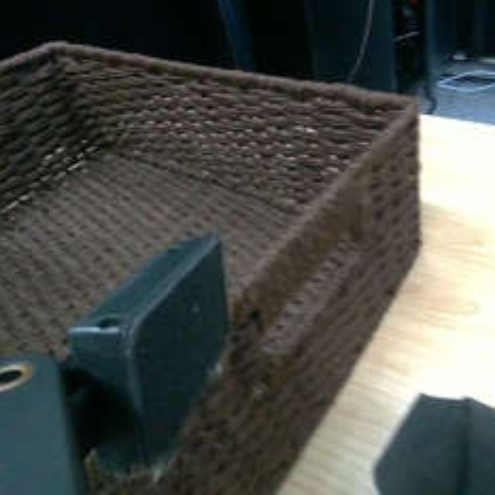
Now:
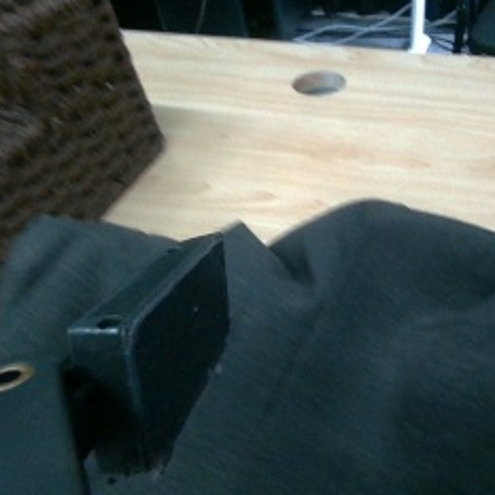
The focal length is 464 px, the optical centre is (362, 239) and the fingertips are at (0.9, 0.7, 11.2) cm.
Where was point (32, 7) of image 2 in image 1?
[377, 139]
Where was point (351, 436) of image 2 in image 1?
out of view
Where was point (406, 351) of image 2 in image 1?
out of view
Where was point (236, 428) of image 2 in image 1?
out of view
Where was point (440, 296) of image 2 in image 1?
out of view
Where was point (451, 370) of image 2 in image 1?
out of view
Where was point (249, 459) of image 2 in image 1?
out of view
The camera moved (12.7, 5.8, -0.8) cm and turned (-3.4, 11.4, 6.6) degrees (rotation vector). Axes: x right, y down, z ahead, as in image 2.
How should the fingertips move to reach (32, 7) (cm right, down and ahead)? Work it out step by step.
Same point in image 1: (377, 139)
Lens distortion: small
Without the rotation = (377, 139) rotated by (3.4, -11.4, -6.6) degrees = (270, 112)
Shift in x = 270 − 32 = 238 px
Pixels from centre = 270 − 362 = -92 px
Depth = (focal length × move right − pixels from centre × move ahead) ÷ shift = (464 × 12.7 − (-92) × (-0.8)) ÷ 238 = (5892.8 − 73.6) ÷ 238 = 5819.2 ÷ 238 = 24.5 cm
Right of the camera ≈ -17.6 cm
Down from the camera ≈ -12.4 cm
Offset = (right, down, depth) − fingertips = (-17.6, -12.4, 24.5) − (0.9, 0.7, 11.2) = (-18.5, -13.1, 13.3) cm
Between the fingers? no
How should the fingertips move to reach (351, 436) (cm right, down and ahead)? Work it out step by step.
Same point in image 1: out of view, so can't triangulate
Depth ≈ 15.4 cm
Right of the camera = (x − centre x) × depth ÷ focal length = (351 − 362) × 15.4 ÷ 464 = -0.4 cm
Down from the camera = (y − centre y) × depth ÷ focal length = (436 − 239) × 15.4 ÷ 464 = 6.5 cm
Offset = (right, down, depth) − fingertips = (-0.4, 6.5, 15.4) − (0.9, 0.7, 11.2) = (-1.3, 5.8, 4.2) cm
Between the fingers? no
